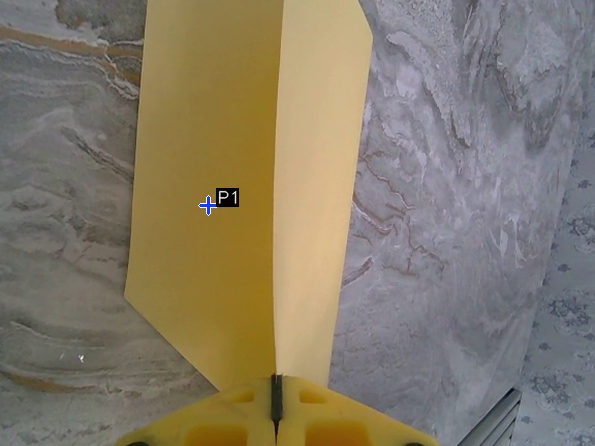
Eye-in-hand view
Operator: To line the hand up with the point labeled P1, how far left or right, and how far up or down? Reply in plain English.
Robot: The lateral and vertical move bringing the gripper in line with the point labeled P1 is 1.6 cm to the left and 3.9 cm up.
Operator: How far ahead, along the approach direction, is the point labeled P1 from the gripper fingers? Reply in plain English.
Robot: The approach depth from the fingertips to the point labeled P1 is about 2.4 cm.
